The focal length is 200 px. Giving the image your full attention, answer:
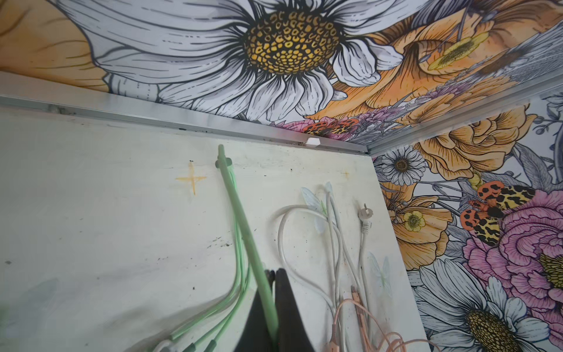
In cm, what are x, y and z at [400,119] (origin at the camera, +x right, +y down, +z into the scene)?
(32.5, -12.0, 50.9)

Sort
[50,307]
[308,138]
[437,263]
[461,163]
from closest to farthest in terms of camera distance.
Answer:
1. [50,307]
2. [308,138]
3. [461,163]
4. [437,263]

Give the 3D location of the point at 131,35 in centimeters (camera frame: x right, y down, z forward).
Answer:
(-11.7, -10.2, 16.1)

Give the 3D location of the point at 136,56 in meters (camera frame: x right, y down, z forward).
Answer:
(-0.125, -0.096, 0.180)

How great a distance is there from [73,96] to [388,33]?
32.7cm

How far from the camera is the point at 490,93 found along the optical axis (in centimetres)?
47.4

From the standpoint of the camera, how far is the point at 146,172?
19.6 centimetres

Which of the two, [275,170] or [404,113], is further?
[404,113]

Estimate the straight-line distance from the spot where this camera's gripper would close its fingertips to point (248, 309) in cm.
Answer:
16.6

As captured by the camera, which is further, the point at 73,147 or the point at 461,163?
the point at 461,163

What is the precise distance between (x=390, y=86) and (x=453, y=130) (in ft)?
1.250

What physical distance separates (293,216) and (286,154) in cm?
10.2

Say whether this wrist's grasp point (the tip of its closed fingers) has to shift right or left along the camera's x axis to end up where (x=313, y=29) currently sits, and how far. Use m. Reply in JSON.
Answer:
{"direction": "right", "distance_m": 0.038}

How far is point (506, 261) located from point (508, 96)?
14.62 inches

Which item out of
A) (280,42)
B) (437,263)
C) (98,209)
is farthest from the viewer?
(437,263)

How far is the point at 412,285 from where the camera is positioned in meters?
0.624

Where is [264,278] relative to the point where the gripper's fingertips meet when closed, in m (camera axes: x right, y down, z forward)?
(-0.004, -0.005, -0.004)

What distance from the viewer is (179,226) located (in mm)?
201

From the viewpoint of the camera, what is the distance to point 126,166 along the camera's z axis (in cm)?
18.6

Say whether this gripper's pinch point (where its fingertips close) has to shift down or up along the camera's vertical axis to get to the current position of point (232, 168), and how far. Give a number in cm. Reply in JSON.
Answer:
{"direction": "up", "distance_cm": 5.2}

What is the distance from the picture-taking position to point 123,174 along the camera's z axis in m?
0.183

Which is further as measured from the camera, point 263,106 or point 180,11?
point 263,106

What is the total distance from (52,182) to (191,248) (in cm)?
11.8

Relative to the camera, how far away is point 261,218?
0.895ft

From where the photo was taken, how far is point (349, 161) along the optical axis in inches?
20.52

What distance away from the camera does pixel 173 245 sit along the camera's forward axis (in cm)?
19.3

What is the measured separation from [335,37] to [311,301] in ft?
1.060
